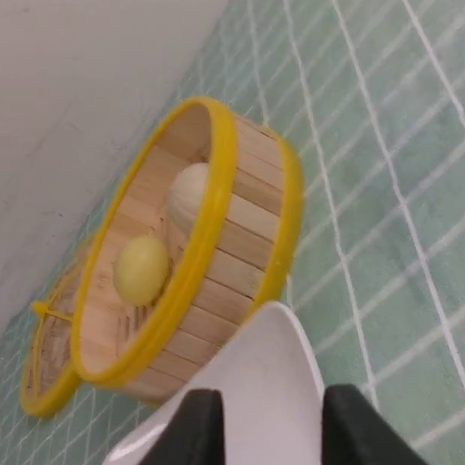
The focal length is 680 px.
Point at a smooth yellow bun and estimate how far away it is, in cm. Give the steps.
Position in the image: (142, 271)
Endpoints: (125, 301), (157, 238)
Span in the image = sqrt((157 - 125)^2 + (301 - 238)^2) = 71 px
Physical span ≈ 5.6 cm
Distance from the camera = focal length * physical span / span in the image = 680 * 5.6 / 71 = 53.6 cm
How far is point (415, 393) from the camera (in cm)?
30.2
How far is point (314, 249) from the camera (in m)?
0.42
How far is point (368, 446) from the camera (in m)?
0.09
